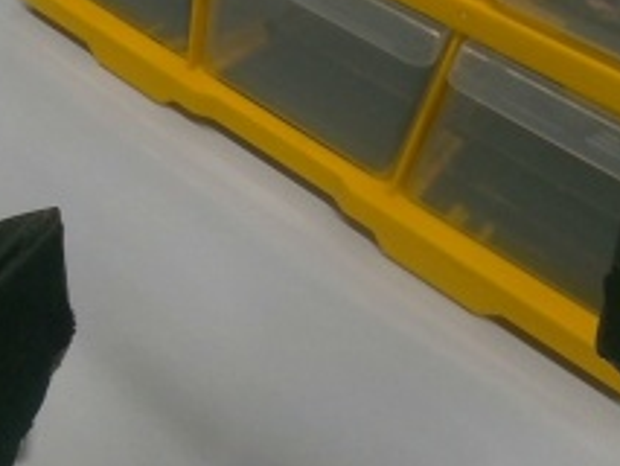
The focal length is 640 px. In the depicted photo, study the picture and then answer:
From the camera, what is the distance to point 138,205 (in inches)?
11.03

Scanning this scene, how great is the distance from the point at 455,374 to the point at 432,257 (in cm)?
4.9

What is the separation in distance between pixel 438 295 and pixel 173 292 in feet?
0.376

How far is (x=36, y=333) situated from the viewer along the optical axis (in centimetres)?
8.2

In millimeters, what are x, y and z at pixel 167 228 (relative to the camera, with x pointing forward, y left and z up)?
(275, 63, 2)

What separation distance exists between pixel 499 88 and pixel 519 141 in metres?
0.026

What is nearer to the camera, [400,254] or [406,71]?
[406,71]

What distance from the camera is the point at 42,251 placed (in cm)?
8.3

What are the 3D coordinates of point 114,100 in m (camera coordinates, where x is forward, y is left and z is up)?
(0.325, 0.103, 0.070)

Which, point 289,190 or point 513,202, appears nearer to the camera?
point 513,202

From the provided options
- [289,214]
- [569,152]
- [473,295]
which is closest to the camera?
[569,152]

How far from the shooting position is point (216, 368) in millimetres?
236

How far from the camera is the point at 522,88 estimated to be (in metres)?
0.218

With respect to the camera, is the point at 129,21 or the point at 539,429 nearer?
the point at 539,429

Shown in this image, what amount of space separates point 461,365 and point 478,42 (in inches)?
4.96

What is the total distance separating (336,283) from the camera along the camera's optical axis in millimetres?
275

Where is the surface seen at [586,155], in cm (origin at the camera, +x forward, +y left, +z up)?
(21.5, -9.1, 2.6)

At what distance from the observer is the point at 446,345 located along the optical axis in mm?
266

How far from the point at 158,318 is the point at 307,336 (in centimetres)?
5.9

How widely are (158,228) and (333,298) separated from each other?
8.2 cm

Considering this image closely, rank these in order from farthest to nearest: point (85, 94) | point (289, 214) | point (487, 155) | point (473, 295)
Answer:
1. point (85, 94)
2. point (289, 214)
3. point (473, 295)
4. point (487, 155)

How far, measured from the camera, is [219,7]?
0.949 feet

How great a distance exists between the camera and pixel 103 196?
11.00 inches
